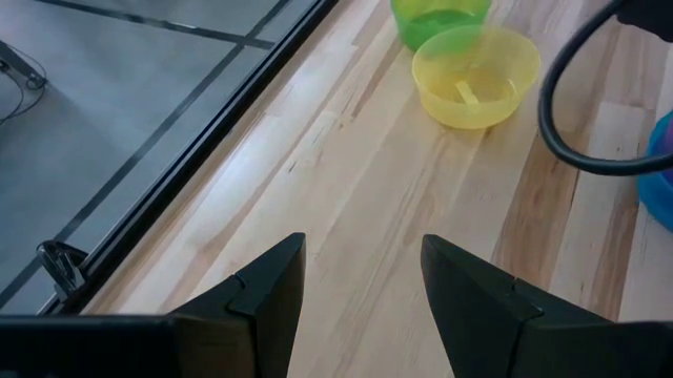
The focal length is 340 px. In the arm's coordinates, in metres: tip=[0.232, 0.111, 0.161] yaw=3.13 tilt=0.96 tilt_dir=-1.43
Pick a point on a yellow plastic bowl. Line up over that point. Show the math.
Yellow plastic bowl: pixel (475, 66)
Where the gripper would land: (405, 349)
Offset right in the picture ≈ 0.109 m
Offset up in the picture ≈ 0.281 m
Picture right, in the arm's axes = (cos(yaw), sin(yaw)) = (cos(3.13), sin(3.13)) = (-1.000, 0.012)
Picture up, in the arm's axes = (-sin(yaw), cos(yaw)) = (-0.012, -1.000)
Move = offset right * picture right + offset up * picture up = 0.109 * (-1.000, 0.012) + 0.281 * (-0.012, -1.000) = (-0.112, -0.280) m
Target = tip + move = (0.232, 0.111) + (-0.112, -0.280) = (0.120, -0.169) m
Length of the move = sqrt((-0.112)^2 + (-0.280)^2) = 0.302 m
Lined up to begin with (within 0.02 m)? 0.302 >= 0.02, so no
